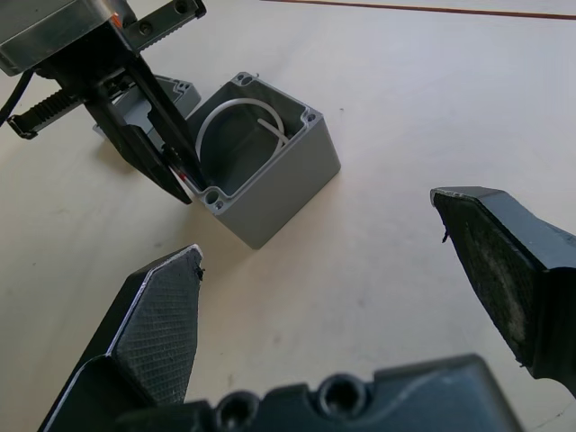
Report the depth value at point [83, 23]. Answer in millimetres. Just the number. 123
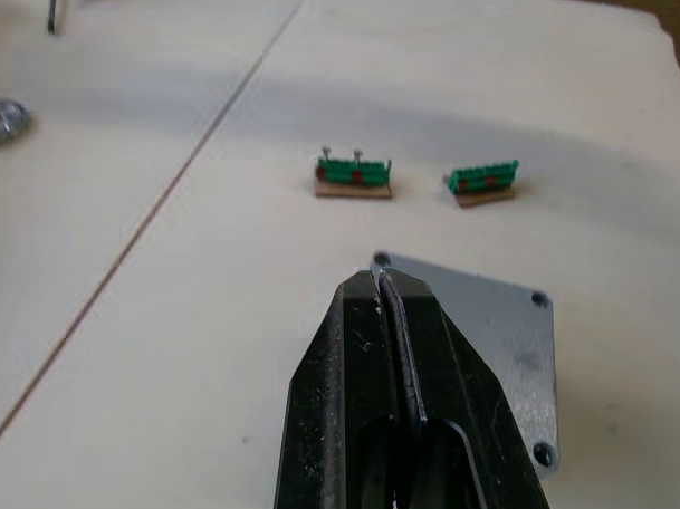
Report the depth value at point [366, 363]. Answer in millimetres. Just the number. 65
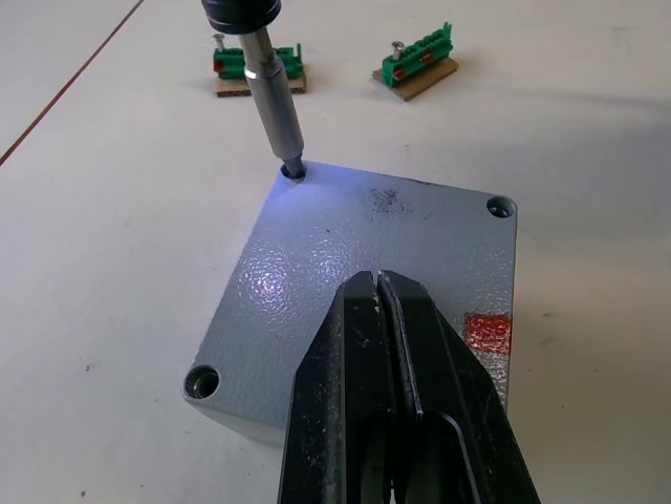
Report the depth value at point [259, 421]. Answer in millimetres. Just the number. 90
